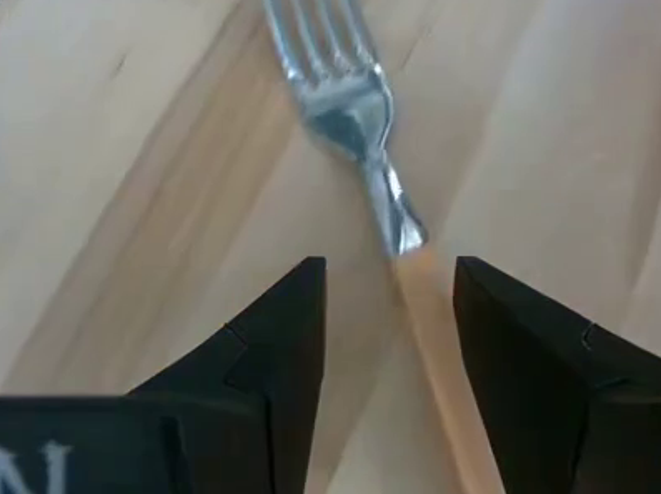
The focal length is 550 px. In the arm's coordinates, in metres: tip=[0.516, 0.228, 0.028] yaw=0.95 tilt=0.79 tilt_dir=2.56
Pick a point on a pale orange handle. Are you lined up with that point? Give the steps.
Pale orange handle: pixel (432, 315)
Where the gripper would land if lowered vertically: (400, 300)
Error right in the picture ≈ 0.007 m
Error up in the picture ≈ -0.003 m
Picture right, in the arm's axes = (cos(yaw), sin(yaw)) = (cos(0.95), sin(0.95)) = (0.582, 0.813)
Picture up, in the arm's axes = (-sin(yaw), cos(yaw)) = (-0.813, 0.582)
Move = error right × picture right + error up × picture up = 0.007 × (0.582, 0.813) + (-0.003) × (-0.813, 0.582) = (0.007, 0.004) m
Target = tip + move = (0.516, 0.228) + (0.007, 0.004) = (0.523, 0.232) m
Length of the move = √(0.007² + 0.004²) = 0.008 m
Lined up (within 0.02 m)? 0.008 < 0.02, so yes
